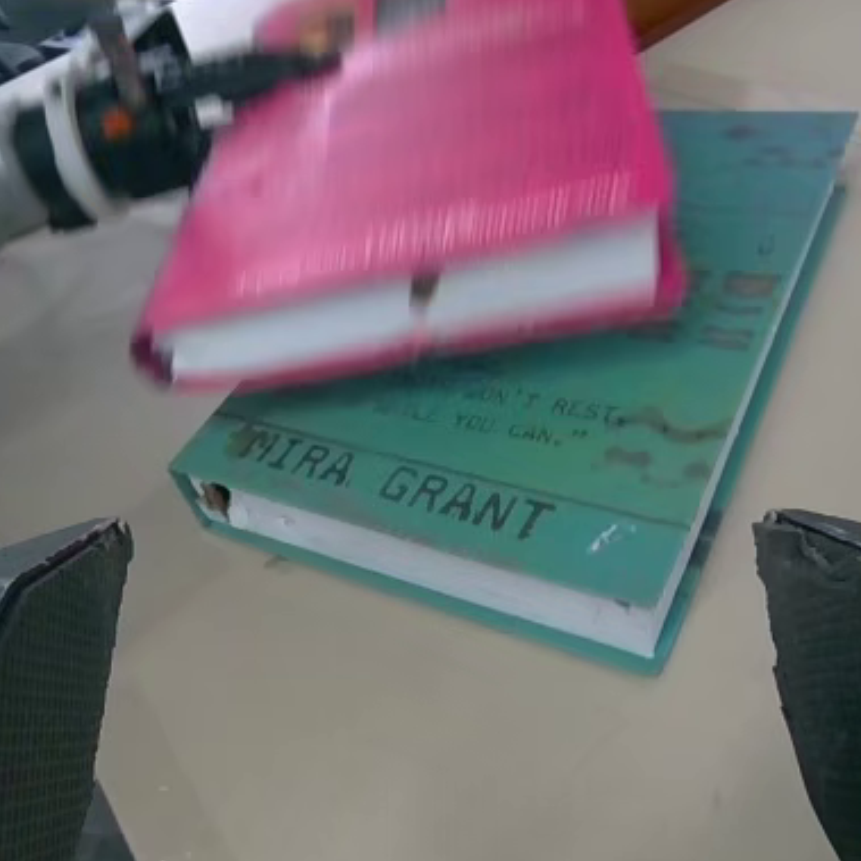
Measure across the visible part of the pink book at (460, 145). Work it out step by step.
Actual span ≈ 15.4 cm
Endpoints: (196, 193), (649, 111)
Span in pixels = √((649 − 196)² + (193 − 111)²) = 460 px
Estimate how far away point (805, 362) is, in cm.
28.4
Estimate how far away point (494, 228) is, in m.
0.248
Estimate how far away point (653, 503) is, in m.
0.236
